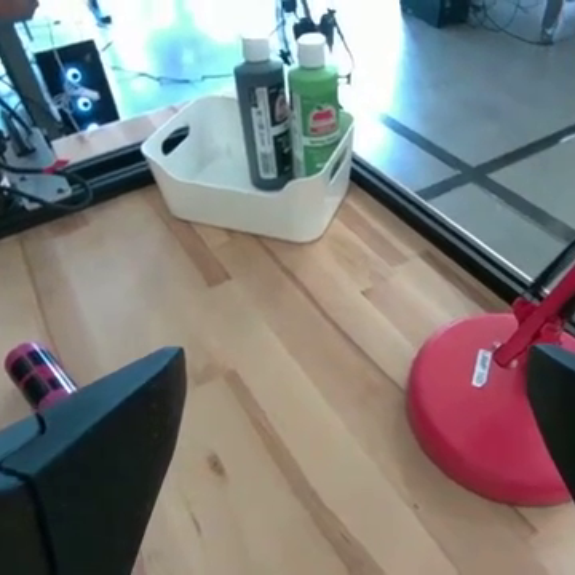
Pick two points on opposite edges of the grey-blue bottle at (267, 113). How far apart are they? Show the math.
Real size ≈ 4.7 cm
Endpoints: (242, 116), (288, 111)
Size in the image = √((288 − 242)² + (116 − 111)²) = 46 px
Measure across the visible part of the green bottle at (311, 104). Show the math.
Real size ≈ 4.3 cm
Endpoints: (292, 106), (337, 103)
Size in the image = √((337 − 292)² + (106 − 103)²) = 45 px
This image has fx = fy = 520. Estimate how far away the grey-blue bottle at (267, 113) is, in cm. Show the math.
Depth = focal length × real size / size in the image = 520 × 4.7 / 46 = 53.1 cm
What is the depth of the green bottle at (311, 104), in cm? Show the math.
Depth = focal length × real size / size in the image = 520 × 4.3 / 45 = 49.7 cm
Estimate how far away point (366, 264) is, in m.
0.497
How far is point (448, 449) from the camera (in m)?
0.337
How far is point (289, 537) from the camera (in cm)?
32.3
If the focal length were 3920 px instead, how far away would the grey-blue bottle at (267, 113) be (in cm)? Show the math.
Depth = focal length × real size / size in the image = 3920 × 4.7 / 46 = 400.5 cm
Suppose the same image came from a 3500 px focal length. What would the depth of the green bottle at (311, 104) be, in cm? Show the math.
Depth = focal length × real size / size in the image = 3500 × 4.3 / 45 = 334.4 cm
